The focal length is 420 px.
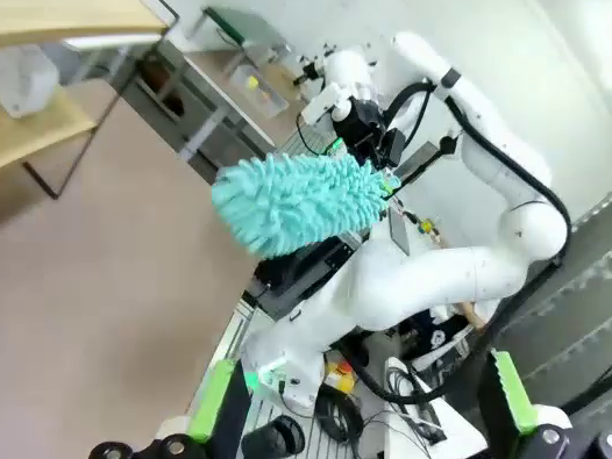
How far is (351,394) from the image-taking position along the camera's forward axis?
3.369 ft

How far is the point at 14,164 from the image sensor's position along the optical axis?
1.311ft

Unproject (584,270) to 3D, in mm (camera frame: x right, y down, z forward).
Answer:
(2239, 308, 2864)

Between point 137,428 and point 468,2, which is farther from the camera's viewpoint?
point 468,2

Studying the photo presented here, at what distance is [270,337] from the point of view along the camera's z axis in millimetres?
889

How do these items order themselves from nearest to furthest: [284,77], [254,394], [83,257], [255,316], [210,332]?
[83,257], [210,332], [254,394], [255,316], [284,77]

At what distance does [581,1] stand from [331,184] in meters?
2.581

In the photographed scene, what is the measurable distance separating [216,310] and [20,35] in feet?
1.911

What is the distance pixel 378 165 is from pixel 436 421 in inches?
31.95

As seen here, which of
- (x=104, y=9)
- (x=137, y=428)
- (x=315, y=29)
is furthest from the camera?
(x=315, y=29)

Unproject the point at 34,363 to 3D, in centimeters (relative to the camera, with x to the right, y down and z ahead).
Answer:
(-33.7, 16.0, 42.5)

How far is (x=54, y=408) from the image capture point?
0.408 meters

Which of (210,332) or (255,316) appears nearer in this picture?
(210,332)

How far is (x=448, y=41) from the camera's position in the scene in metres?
2.725

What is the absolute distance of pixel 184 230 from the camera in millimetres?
823

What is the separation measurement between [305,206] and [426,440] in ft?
2.888

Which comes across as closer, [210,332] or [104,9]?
[104,9]

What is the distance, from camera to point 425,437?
100.5 cm

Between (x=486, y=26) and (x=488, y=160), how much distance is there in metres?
2.566

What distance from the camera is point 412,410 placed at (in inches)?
41.52

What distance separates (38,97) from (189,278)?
422mm

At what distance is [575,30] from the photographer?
226.9 centimetres

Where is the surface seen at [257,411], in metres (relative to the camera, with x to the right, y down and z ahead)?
(-0.104, 0.382, 0.824)
